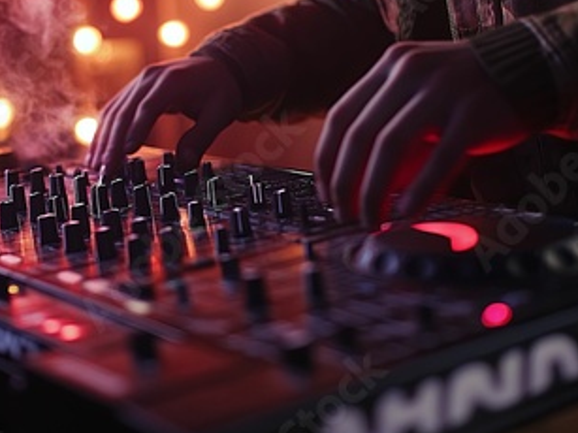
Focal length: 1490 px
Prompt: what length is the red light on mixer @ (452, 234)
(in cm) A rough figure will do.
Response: My estimate is 5 cm.

